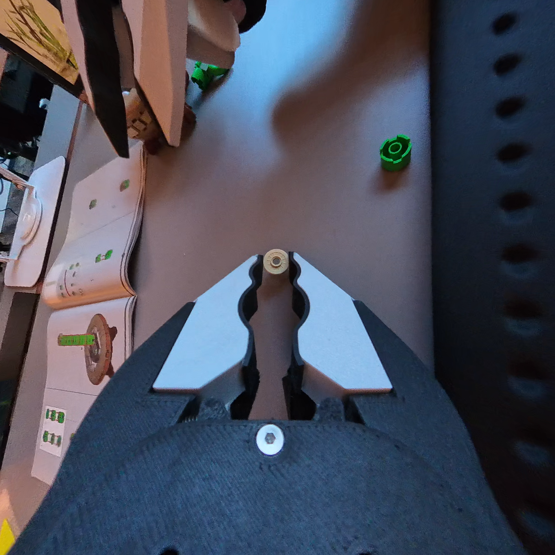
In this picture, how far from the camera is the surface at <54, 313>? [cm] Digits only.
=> 30.7
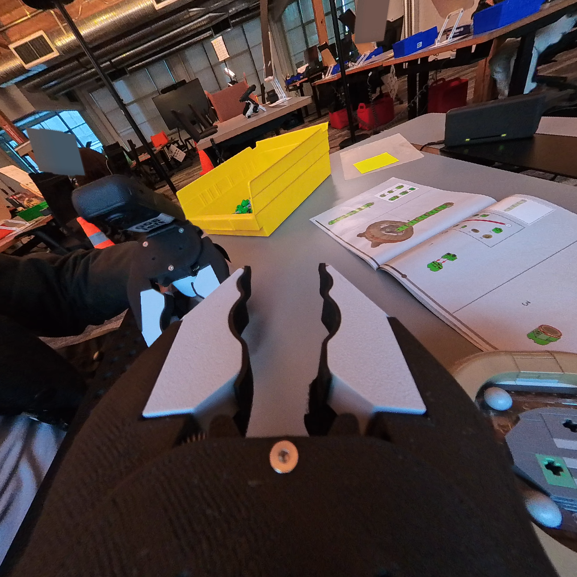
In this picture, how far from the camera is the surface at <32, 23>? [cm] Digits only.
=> 420.9
